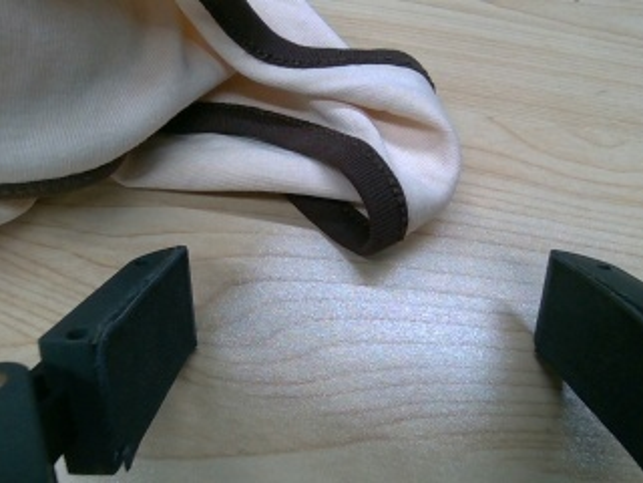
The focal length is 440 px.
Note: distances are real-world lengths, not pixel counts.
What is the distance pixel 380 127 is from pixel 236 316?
0.07 metres

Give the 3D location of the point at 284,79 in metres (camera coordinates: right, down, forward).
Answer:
(-0.011, -0.047, 0.126)

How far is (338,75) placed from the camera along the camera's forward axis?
125mm

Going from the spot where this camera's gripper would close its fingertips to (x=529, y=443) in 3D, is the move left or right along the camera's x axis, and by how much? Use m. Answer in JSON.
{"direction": "right", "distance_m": 0.044}

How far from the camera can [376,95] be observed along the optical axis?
0.12 meters

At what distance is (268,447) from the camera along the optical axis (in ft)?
0.37

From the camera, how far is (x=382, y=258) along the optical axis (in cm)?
13.8

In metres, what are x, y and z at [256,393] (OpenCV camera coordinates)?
(-0.018, 0.041, 0.119)

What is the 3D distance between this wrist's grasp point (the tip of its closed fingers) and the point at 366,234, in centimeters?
2.3

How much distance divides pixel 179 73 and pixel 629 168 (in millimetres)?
157

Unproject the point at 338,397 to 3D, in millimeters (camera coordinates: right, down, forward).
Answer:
(5, 42, 118)

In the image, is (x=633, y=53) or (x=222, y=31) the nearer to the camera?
(x=222, y=31)

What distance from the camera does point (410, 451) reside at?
0.11 metres

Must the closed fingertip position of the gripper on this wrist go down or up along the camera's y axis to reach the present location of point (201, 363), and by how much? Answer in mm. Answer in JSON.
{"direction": "down", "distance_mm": 28}

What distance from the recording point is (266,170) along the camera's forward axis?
138mm

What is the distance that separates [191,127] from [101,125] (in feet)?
0.11

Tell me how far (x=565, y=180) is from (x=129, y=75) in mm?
145

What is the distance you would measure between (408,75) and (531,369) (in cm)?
9.1

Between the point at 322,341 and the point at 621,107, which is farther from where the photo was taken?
the point at 621,107

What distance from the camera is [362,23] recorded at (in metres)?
0.19

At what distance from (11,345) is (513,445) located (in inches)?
5.55

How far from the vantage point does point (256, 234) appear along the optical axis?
0.467 feet

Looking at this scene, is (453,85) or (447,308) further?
(453,85)

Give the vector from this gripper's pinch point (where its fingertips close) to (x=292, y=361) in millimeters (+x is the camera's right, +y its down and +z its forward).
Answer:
(-18, 27, 10)

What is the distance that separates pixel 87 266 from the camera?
0.449ft
